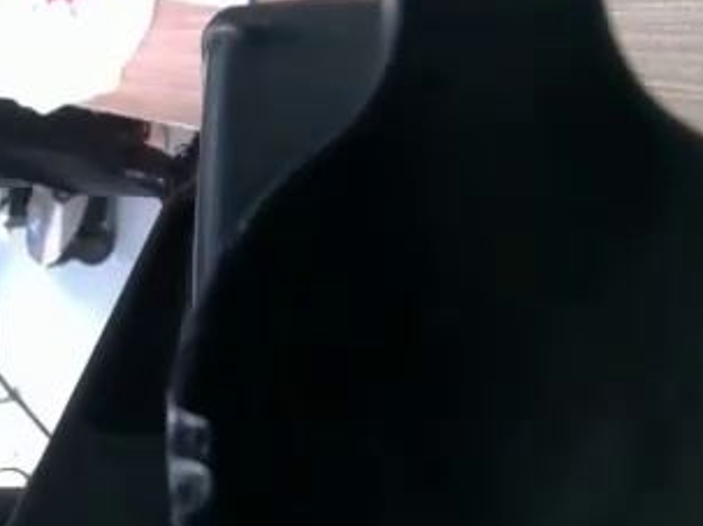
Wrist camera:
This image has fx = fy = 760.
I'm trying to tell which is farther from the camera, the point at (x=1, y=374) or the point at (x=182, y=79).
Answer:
the point at (x=1, y=374)
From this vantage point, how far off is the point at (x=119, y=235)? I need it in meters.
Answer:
approx. 2.22 m
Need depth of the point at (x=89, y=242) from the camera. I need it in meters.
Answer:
approx. 2.18 m
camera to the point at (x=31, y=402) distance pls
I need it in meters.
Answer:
approx. 2.90 m
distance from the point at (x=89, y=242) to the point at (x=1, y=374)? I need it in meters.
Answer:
approx. 1.27 m
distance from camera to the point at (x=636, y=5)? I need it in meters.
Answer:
approx. 0.36 m
